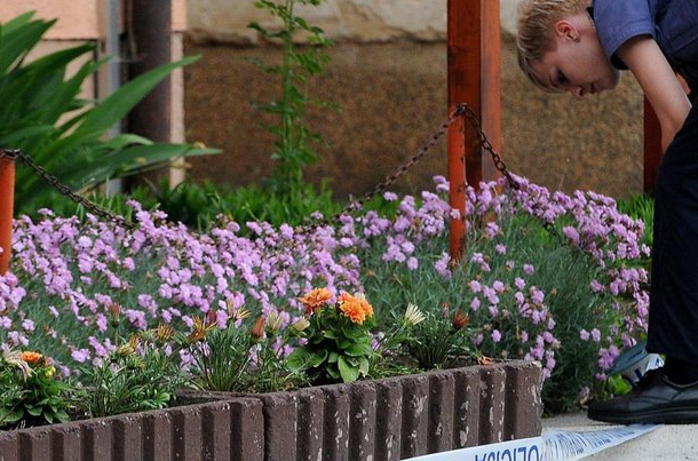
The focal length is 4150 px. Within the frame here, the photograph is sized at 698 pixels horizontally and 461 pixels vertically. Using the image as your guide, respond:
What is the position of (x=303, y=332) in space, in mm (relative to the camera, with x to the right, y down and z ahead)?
(-96, 216, 8795)

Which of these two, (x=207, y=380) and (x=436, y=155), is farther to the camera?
(x=436, y=155)

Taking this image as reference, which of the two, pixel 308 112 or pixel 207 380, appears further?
pixel 308 112

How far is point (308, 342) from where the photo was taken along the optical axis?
877 cm

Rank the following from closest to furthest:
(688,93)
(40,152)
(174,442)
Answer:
(174,442), (688,93), (40,152)

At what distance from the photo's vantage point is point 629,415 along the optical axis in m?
11.8

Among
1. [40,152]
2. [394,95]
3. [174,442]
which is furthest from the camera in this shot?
[394,95]

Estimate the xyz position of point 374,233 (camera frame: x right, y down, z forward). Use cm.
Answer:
(8, 1, 1342)

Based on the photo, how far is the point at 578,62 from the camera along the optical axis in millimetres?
11386

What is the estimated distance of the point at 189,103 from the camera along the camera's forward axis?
2132 centimetres

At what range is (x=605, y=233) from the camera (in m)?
13.3

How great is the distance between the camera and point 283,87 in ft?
66.5

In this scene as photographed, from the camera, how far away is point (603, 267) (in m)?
13.2

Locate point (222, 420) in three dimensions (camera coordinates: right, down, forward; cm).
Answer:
(-25, 37, 808)

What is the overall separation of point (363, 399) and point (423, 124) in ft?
40.2

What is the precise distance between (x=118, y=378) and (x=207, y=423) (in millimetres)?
249

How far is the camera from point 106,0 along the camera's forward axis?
61.0 ft

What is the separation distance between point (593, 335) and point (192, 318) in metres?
2.54

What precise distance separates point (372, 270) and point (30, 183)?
1.98 meters

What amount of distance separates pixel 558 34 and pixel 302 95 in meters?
8.85

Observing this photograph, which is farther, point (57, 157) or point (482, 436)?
point (57, 157)

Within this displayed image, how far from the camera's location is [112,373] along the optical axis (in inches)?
324

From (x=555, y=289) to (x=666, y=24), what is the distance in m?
1.46
